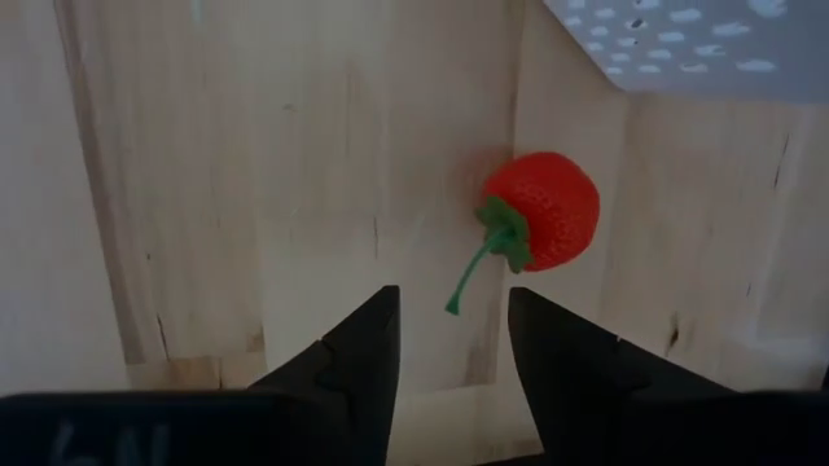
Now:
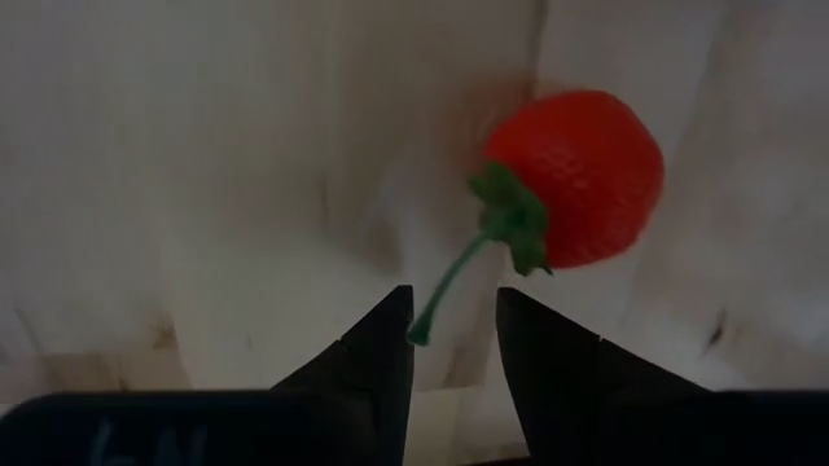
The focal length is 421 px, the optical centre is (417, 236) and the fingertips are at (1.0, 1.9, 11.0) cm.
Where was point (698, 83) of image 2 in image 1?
[620, 148]
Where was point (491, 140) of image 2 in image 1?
[489, 186]
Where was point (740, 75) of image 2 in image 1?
[646, 142]
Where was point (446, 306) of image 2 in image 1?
[467, 295]
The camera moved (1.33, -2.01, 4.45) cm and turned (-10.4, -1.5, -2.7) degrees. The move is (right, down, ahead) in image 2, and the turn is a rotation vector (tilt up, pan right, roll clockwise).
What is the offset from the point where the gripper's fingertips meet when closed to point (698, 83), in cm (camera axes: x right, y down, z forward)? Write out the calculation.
Match in image 1: (620, 148)
Lens distortion: small
Corrected for the turn = (620, 148) rotated by (10.4, 1.5, 2.7) degrees = (652, 73)
Disparity in x = 652 - 698 = -46 px
Pixels from centre = 652 - 417 = 235 px
Depth = (focal length * move right - pixels from centre * move ahead) / disparity = (421 * 1.33 - 235 * 4.45) / (-46) = (559.93 - 1045.75) / (-46) = -485.82 / (-46) = 10.6 cm
Right of the camera ≈ 7.2 cm
Down from the camera ≈ -4.0 cm
Offset = (right, down, depth) - fingertips = (7.2, -4.0, 10.6) - (1.0, 1.9, 11.0) = (6.2, -5.9, -0.4) cm
Would the fingertips close on that exact spot? no
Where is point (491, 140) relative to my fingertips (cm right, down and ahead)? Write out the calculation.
Match in image 1: (489, 186)
Lens distortion: small
Corrected for the turn = (489, 186) rotated by (10.4, 1.5, 2.7) degrees = (508, 109)
Disparity in y = 109 - 140 = -31 px
Pixels from centre = 109 - 236 = -127 px
Depth = (focal length * move down - pixels from centre * move ahead) / disparity = (421 * (-2.01) - (-127) * 4.45) / (-31) = (-846.21 - (-565.15)) / (-31) = -281.06 / (-31) = 9.1 cm
Right of the camera = (x - centre x) * depth / focal length = (491 - 417) * 9.1 / 421 = 1.6 cm
Down from the camera = (y - centre y) * depth / focal length = (140 - 236) * 9.1 / 421 = -2.1 cm
Offset = (right, down, depth) - fingertips = (1.6, -2.1, 9.1) - (1.0, 1.9, 11.0) = (0.6, -4.0, -1.9) cm
Would the fingertips close on that exact spot? no
